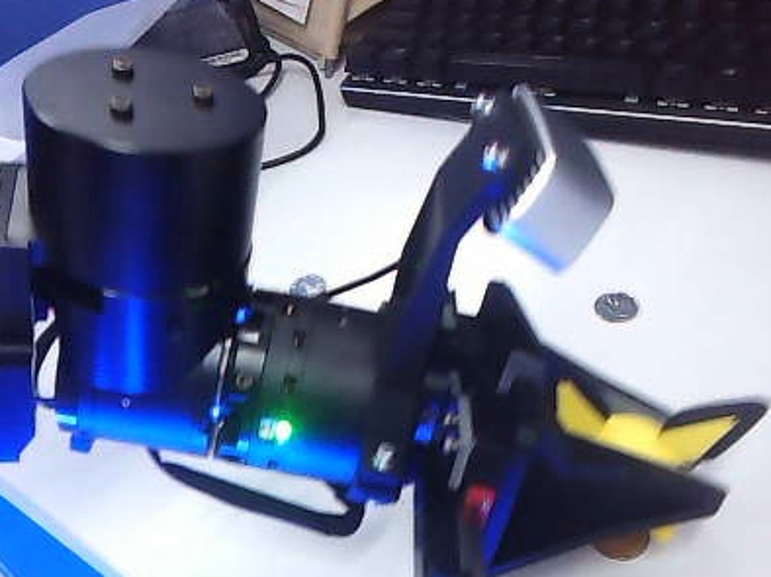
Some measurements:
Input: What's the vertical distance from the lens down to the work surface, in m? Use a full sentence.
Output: The lens's height over the work surface is 0.284 meters.
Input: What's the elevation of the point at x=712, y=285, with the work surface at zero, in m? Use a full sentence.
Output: Measured up from the work surface, the point at x=712, y=285 is at 0.000 meters.
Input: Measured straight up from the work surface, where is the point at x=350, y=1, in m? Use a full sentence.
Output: Measured up from the work surface, the point at x=350, y=1 is at 0.039 meters.
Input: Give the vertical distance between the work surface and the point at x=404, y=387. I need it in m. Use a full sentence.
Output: The point at x=404, y=387 is 0.098 meters above the work surface.
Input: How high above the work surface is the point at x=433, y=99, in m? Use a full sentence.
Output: Measured up from the work surface, the point at x=433, y=99 is at 0.015 meters.
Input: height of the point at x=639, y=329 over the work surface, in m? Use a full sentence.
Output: Measured up from the work surface, the point at x=639, y=329 is at 0.000 meters.
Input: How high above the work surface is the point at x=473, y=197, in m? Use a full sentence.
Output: The point at x=473, y=197 is 0.150 meters above the work surface.
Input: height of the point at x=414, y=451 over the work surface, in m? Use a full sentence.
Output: Measured up from the work surface, the point at x=414, y=451 is at 0.080 meters.
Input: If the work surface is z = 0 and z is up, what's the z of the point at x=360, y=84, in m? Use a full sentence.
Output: The point at x=360, y=84 is 0.016 meters above the work surface.
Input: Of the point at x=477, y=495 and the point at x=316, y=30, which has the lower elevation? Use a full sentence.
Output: Of the point at x=477, y=495 and the point at x=316, y=30, the point at x=316, y=30 is lower.
